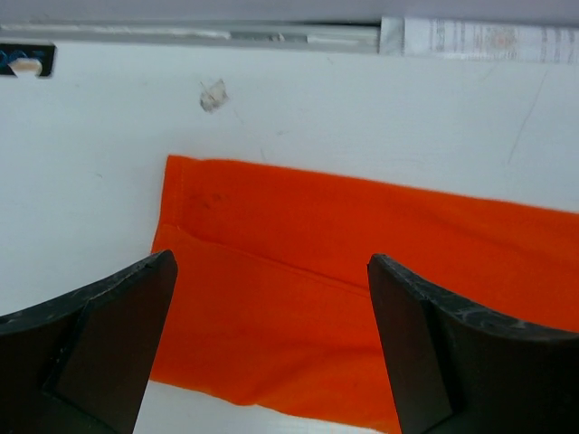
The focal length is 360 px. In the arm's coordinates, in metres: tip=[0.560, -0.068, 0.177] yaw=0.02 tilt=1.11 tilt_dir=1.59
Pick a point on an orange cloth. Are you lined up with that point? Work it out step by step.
Orange cloth: at (270, 327)
Where the gripper would land if it went straight down: (274, 280)
Gap right in the image ≈ -0.003 m
Gap up in the image ≈ -0.037 m
Image right, in the arm's axes = (cos(yaw), sin(yaw)) = (cos(0.02), sin(0.02)) = (1.000, 0.020)
Image up, in the arm's axes = (-sin(yaw), cos(yaw)) = (-0.020, 1.000)
Move = gap right · image right + gap up · image up = -0.003 · (1.000, 0.020) + (-0.037) · (-0.020, 1.000) = (-0.002, -0.037) m
Goal = tip + move = (0.560, -0.068) + (-0.002, -0.037) = (0.558, -0.105) m
Distance to move = √((-0.002)² + (-0.037)²) = 0.037 m
Lined up (within 0.02 m)? 0.037 ≥ 0.02, so no
